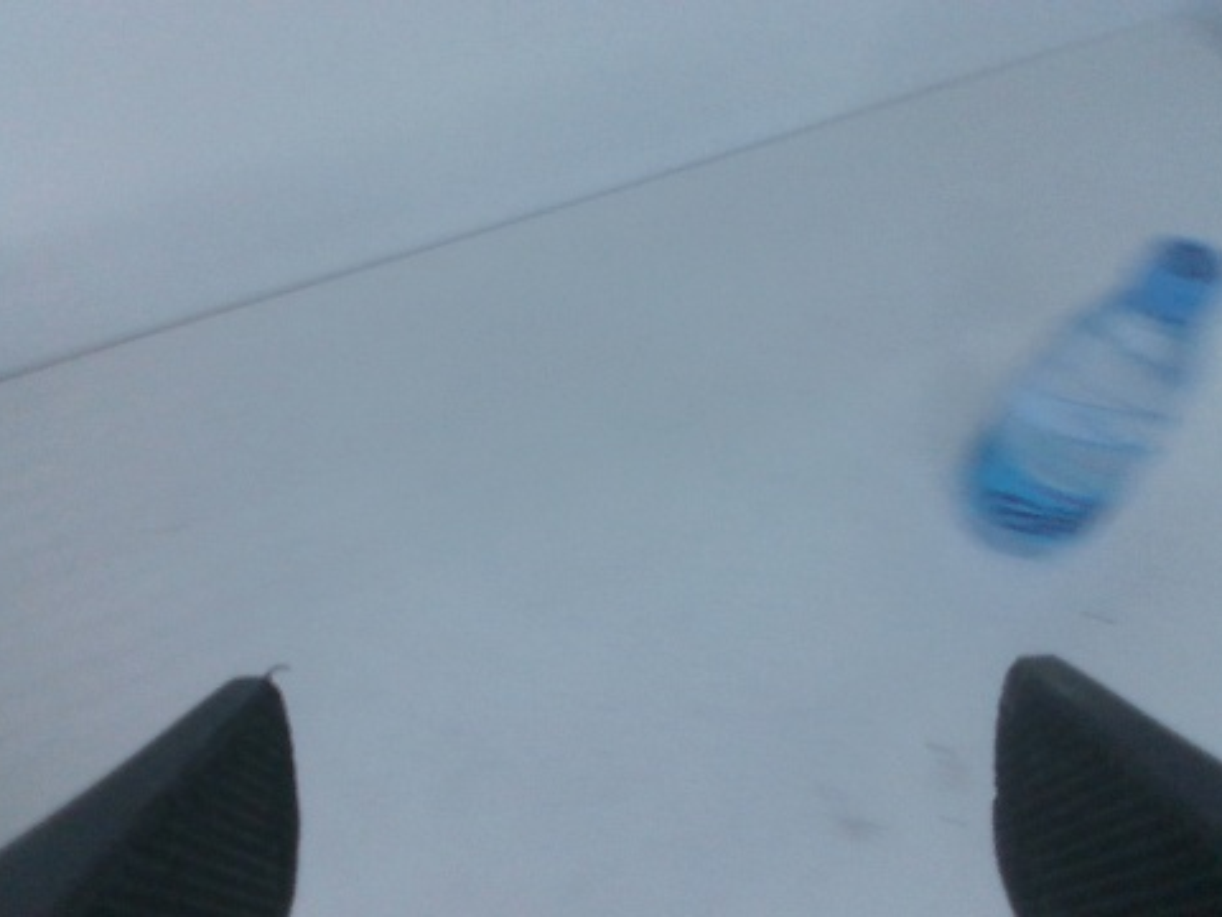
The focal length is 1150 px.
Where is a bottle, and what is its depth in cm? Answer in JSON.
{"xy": [1088, 411], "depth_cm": 45.0}
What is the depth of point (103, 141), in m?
0.48
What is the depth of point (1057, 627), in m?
0.51
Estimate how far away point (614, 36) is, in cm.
56.8
